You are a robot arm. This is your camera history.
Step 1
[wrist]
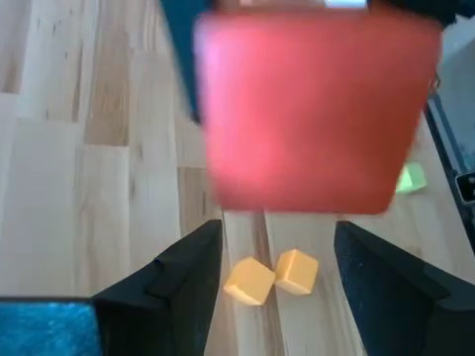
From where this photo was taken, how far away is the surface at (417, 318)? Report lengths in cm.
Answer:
6.2 centimetres.
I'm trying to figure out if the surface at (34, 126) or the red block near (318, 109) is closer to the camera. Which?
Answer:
The red block near (318, 109).
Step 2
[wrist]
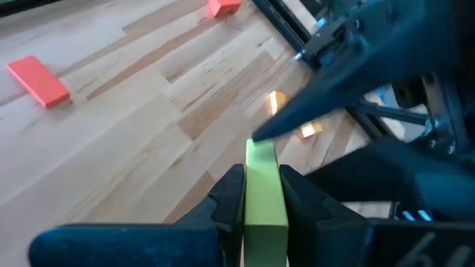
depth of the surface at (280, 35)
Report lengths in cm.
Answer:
58.6 centimetres.
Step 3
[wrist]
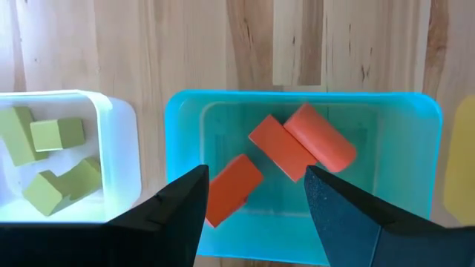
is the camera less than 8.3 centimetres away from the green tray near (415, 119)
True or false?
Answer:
False.
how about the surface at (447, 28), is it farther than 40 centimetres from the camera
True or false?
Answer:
False.
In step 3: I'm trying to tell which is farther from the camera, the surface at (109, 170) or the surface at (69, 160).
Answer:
The surface at (69, 160).
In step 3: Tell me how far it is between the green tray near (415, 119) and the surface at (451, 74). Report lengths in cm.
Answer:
8.0 centimetres.
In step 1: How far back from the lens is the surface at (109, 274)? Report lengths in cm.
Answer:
26.4 centimetres.
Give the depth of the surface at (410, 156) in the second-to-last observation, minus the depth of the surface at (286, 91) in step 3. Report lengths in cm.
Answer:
-11.3 centimetres.
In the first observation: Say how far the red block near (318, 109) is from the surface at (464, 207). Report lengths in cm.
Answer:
51.6 centimetres.
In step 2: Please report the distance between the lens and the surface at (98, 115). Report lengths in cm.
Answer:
31.6 centimetres.
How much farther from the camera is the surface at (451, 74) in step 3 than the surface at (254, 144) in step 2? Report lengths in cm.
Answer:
8.7 centimetres.
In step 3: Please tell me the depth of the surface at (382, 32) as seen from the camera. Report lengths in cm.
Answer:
21.0 centimetres.
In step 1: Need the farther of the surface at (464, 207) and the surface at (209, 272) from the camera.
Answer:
The surface at (464, 207).
